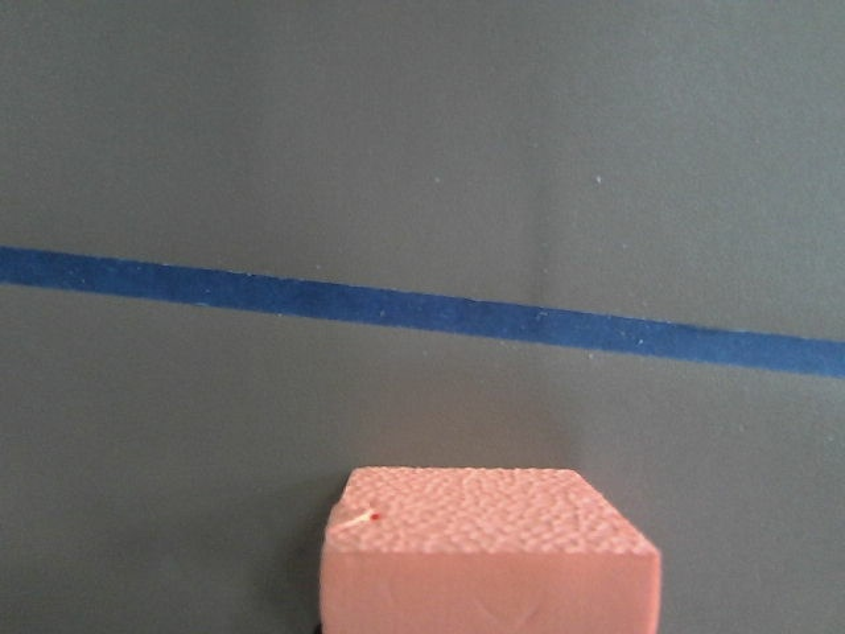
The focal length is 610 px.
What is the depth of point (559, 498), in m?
0.13
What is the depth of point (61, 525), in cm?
15.0
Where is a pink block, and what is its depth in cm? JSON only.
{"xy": [436, 551], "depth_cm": 10.3}
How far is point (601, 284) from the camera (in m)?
0.15
